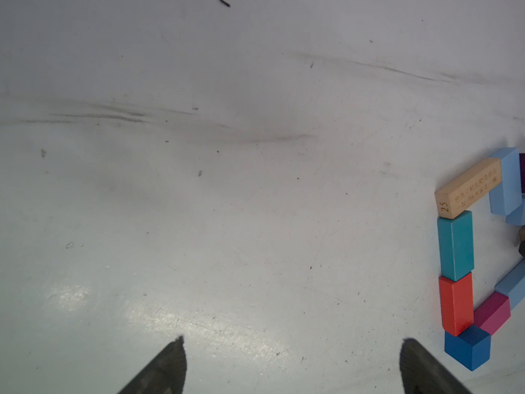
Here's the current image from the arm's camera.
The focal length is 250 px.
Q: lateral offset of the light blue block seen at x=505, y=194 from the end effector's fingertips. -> 23.1 centimetres to the right
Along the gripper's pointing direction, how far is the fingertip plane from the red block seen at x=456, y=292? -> 12.6 centimetres
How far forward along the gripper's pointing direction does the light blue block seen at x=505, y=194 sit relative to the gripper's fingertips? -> 17.3 centimetres
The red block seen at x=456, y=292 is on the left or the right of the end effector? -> right
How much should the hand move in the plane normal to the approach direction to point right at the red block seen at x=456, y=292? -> 17.5 centimetres to the right, 9.7 centimetres down
